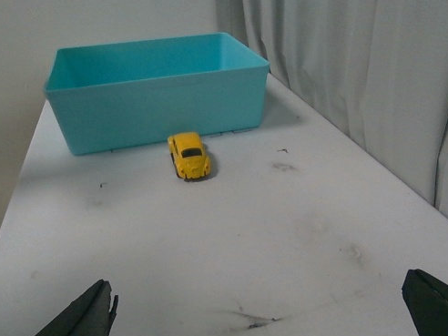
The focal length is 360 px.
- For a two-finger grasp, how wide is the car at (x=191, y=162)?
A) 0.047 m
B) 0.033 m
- A) 0.047 m
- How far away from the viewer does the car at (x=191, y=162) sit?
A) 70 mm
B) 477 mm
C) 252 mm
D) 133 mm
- B) 477 mm
